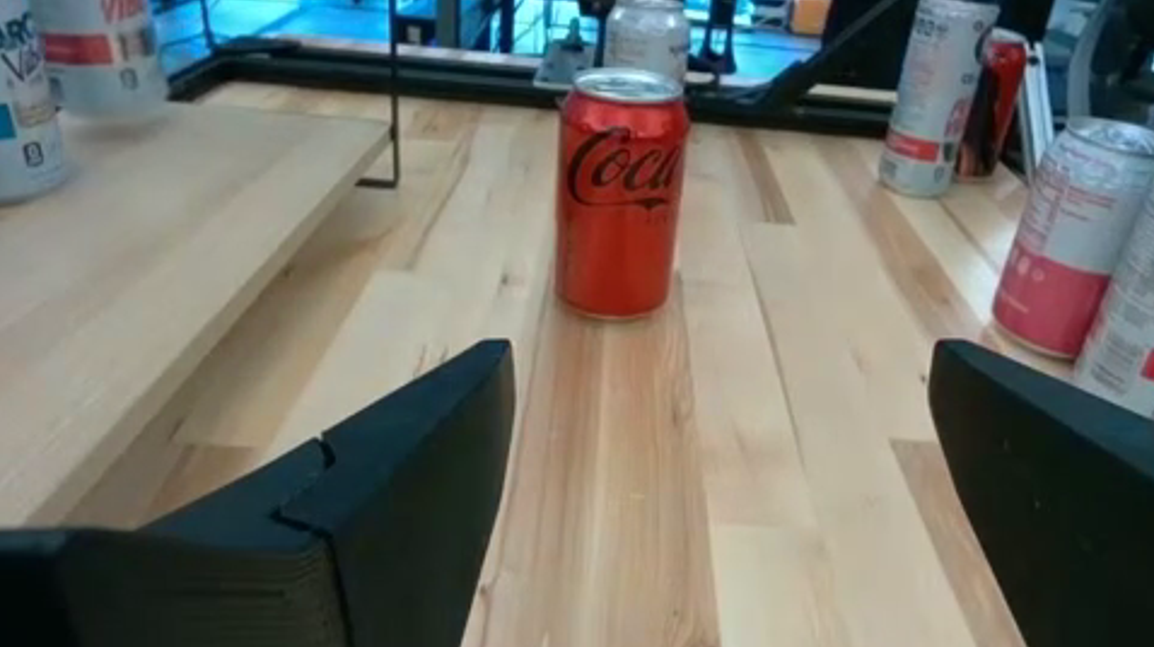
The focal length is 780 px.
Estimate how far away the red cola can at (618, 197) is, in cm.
39.8
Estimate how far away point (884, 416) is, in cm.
36.6
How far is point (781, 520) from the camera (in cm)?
30.1
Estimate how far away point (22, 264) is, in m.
0.320
